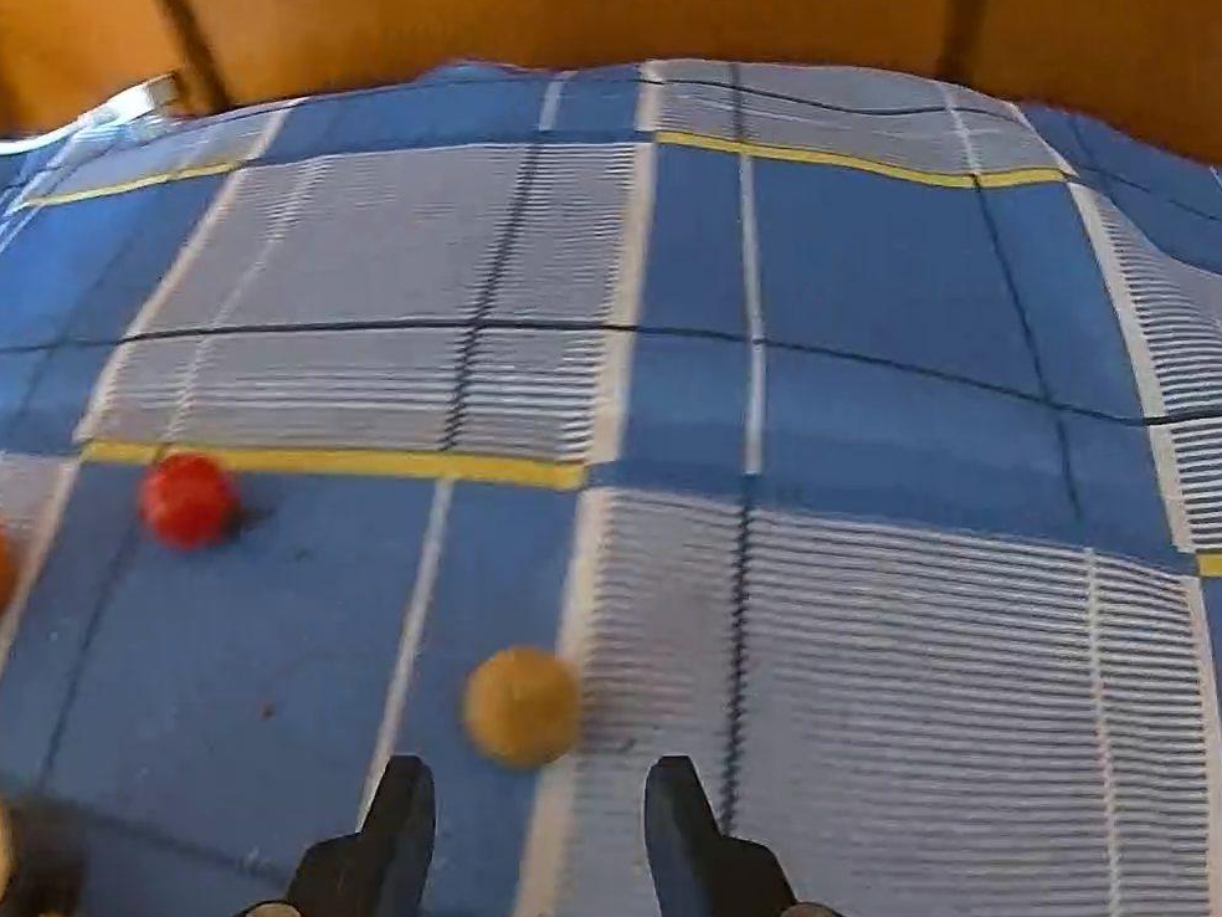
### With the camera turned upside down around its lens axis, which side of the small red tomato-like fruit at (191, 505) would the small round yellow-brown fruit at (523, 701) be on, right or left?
Left

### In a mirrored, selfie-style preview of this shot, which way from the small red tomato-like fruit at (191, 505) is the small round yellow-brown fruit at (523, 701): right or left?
Left

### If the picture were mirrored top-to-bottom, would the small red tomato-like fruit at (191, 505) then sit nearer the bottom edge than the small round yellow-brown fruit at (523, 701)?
Yes

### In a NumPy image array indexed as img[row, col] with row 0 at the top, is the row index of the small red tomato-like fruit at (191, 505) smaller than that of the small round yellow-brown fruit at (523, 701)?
Yes

